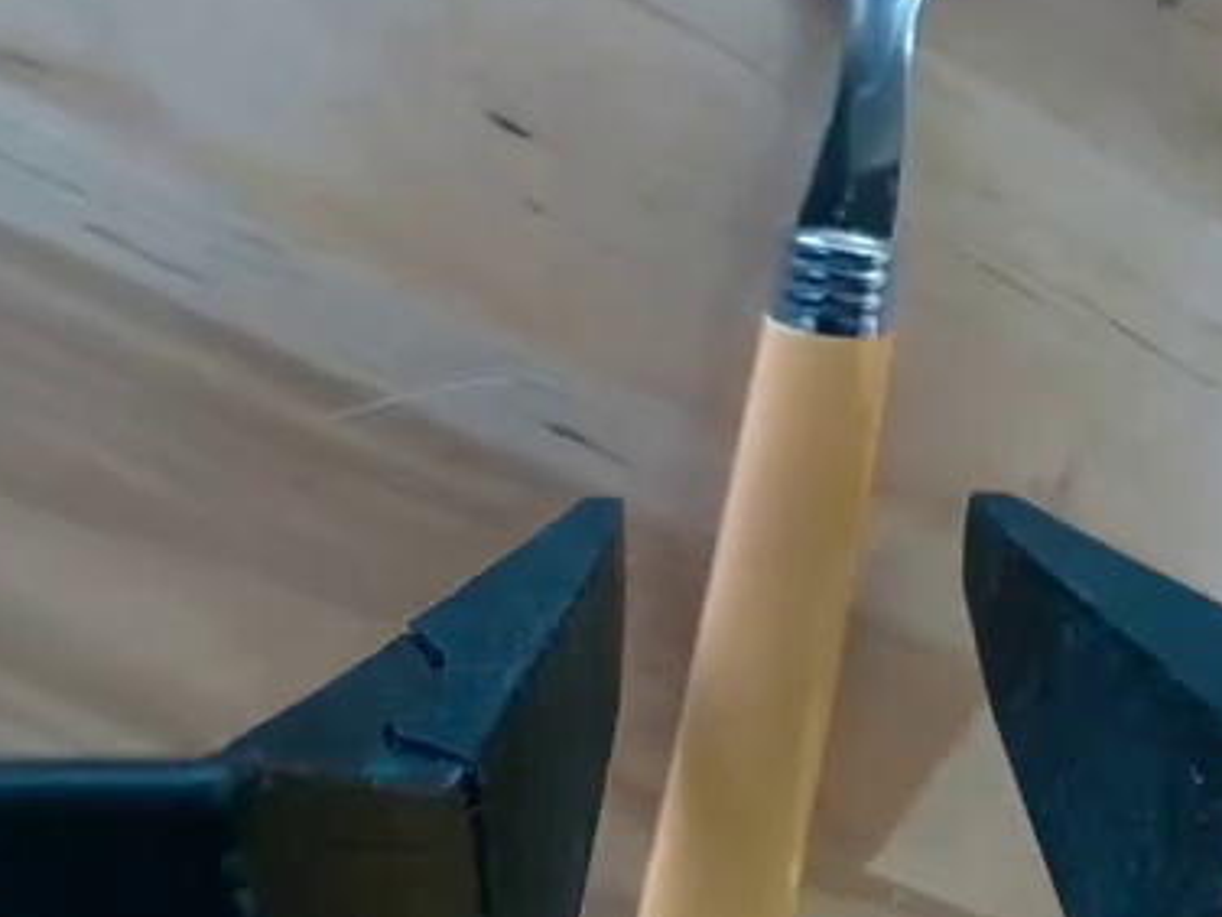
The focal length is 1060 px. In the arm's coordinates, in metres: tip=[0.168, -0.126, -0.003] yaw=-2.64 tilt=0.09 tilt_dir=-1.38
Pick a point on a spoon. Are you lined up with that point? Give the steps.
Spoon: pixel (820, 258)
Where the gripper would land: (807, 530)
Gap right in the picture ≈ 0.000 m
Gap up in the picture ≈ 0.029 m
Picture right, in the arm's axes = (cos(yaw), sin(yaw)) = (cos(-2.64), sin(-2.64)) = (-0.877, -0.481)
Picture up, in the arm's axes = (-sin(yaw), cos(yaw)) = (0.481, -0.877)
Move = gap right * picture right + gap up * picture up = 0.000 * (-0.877, -0.481) + 0.029 * (0.481, -0.877) = (0.014, -0.025) m
Goal = tip + move = (0.168, -0.126) + (0.014, -0.025) = (0.182, -0.151) m
Length of the move = sqrt(0.014^2 + (-0.025)^2) = 0.029 m
Lined up (within 0.02 m)? 0.029 >= 0.02, so no
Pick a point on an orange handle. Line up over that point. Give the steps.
Orange handle: pixel (771, 616)
Where the gripper would land: (807, 530)
Gap right in the picture ≈ -0.004 m
Gap up in the picture ≈ -0.010 m
Picture right, in the arm's axes = (cos(yaw), sin(yaw)) = (cos(-2.64), sin(-2.64)) = (-0.877, -0.481)
Picture up, in the arm's axes = (-sin(yaw), cos(yaw)) = (0.481, -0.877)
Move = gap right * picture right + gap up * picture up = -0.004 * (-0.877, -0.481) + (-0.010) * (0.481, -0.877) = (-0.001, 0.011) m
Goal = tip + move = (0.168, -0.126) + (-0.001, 0.011) = (0.167, -0.115) m
Length of the move = sqrt((-0.001)^2 + 0.011^2) = 0.011 m
Lined up before the move (within 0.02 m)? 0.011 < 0.02, so yes
